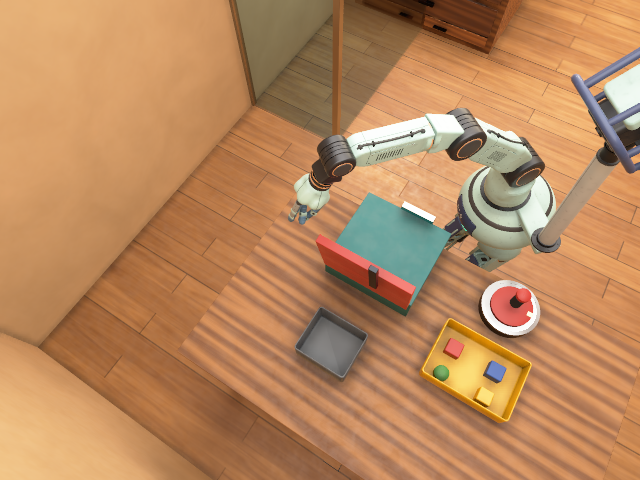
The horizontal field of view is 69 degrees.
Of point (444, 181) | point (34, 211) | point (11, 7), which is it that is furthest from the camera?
point (444, 181)

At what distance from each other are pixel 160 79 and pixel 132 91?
0.571ft

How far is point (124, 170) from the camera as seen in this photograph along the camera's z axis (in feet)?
7.566

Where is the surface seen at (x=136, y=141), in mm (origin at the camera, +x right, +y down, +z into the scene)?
(-904, -485, 2281)

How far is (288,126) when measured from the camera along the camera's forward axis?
2.976m

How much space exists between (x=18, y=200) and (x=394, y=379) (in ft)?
5.294

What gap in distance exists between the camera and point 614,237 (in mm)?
2581

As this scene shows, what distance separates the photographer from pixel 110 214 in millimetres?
2372

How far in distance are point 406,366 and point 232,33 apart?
1.999m

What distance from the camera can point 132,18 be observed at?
6.278 feet

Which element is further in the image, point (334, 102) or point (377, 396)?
point (334, 102)

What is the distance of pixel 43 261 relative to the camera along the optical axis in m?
2.129

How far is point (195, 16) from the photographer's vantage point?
2222 mm

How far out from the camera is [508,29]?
3.321 m

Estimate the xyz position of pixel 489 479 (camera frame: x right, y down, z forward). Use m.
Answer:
(0.493, 0.697, 1.347)

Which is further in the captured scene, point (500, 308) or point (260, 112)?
point (260, 112)

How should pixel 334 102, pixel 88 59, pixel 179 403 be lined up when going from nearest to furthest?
pixel 88 59 → pixel 179 403 → pixel 334 102

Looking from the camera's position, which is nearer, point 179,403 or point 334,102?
point 179,403

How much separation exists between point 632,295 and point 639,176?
0.786m

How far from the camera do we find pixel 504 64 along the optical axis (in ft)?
10.409

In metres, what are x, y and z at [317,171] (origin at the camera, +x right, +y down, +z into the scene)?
(-0.006, -0.161, 1.086)

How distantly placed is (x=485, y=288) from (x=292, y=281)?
67.1 centimetres

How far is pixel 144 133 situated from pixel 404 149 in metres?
1.658
